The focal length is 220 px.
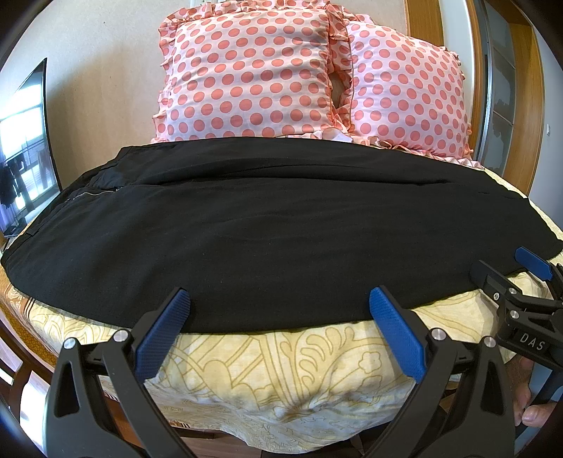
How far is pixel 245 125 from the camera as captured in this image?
17.26 inches

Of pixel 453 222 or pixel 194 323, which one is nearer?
pixel 194 323

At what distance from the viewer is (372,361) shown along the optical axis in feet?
0.27

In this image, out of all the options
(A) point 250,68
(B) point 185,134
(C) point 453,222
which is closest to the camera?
(C) point 453,222

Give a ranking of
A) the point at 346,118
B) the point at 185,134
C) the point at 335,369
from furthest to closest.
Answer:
the point at 346,118 > the point at 185,134 > the point at 335,369

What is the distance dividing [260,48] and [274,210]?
45.2 cm

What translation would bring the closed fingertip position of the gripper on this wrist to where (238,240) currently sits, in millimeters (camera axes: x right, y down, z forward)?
(-31, -28, 26)

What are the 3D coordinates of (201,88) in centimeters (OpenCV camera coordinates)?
(-18.5, -33.1, 40.0)

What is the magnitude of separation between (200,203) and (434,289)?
0.707ft

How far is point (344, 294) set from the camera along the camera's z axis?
11.7 cm

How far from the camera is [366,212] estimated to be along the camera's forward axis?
18.8 centimetres

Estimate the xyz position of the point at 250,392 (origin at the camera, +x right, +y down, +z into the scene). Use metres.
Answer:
(-0.014, 0.071, 0.075)

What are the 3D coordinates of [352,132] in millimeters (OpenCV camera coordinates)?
(179, -245, 484)

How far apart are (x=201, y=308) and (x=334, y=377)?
7.9cm

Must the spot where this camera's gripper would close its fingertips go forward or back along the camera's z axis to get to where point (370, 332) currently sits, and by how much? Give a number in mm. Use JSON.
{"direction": "back", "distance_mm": 34}

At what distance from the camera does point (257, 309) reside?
0.11 meters

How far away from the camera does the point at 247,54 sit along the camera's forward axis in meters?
0.38

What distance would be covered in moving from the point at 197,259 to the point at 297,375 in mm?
98

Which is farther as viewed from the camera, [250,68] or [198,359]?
[250,68]

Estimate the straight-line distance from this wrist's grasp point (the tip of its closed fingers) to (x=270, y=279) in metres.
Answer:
0.009

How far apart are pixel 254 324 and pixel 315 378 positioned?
41 millimetres

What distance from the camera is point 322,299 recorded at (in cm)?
11.5

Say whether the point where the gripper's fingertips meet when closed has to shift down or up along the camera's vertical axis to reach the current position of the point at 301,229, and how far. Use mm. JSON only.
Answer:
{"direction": "up", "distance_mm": 36}

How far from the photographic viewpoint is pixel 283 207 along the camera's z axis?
198mm

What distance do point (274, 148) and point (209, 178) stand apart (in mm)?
128

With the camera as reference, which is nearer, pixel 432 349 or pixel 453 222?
pixel 432 349

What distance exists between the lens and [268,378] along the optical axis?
0.08 meters
